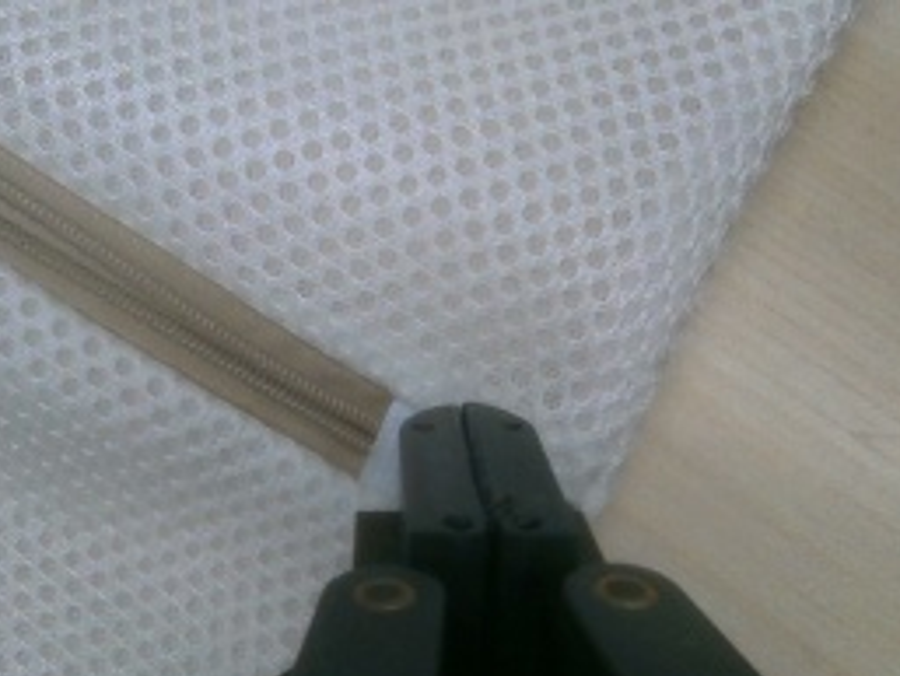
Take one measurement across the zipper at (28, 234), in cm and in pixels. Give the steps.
True span ≈ 1.4 cm
Edges: (9, 265), (62, 182)
Span in pixels = √((62 - 9)² + (265 - 182)²) = 98 px
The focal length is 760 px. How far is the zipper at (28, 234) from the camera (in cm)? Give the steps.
Distance = focal length · true span / span in pixels = 760 · 1.4 / 98 = 10.9 cm
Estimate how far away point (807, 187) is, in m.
0.111
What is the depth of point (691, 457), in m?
0.111
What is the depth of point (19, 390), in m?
0.101
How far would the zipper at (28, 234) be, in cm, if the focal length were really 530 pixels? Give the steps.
Distance = focal length · true span / span in pixels = 530 · 1.4 / 98 = 7.6 cm
